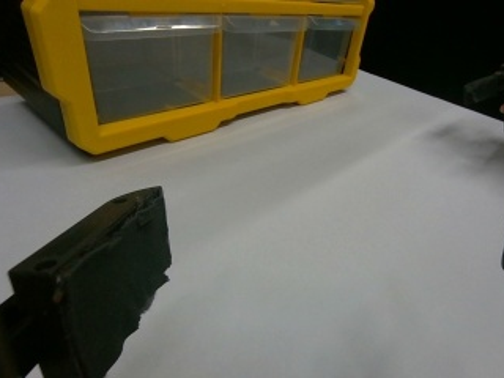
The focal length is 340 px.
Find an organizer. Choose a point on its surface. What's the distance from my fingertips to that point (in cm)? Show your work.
Where the fingertips would meet: at (333, 212), depth ≈ 11.4 cm
Organizer: at (155, 68), depth ≈ 28.4 cm
Ahead = object depth - fingertip depth = 28.4 - 11.4 = 17.0 cm
Right of the fingertips ≈ -13.4 cm
Down from the fingertips ≈ -10.8 cm
Total distance = √(ahead² + right² + down²) = √(17.0² + (-13.4)² + (-10.8)²) = 24.2 cm
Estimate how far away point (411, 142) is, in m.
0.41
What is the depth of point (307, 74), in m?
0.45
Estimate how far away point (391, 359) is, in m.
0.18
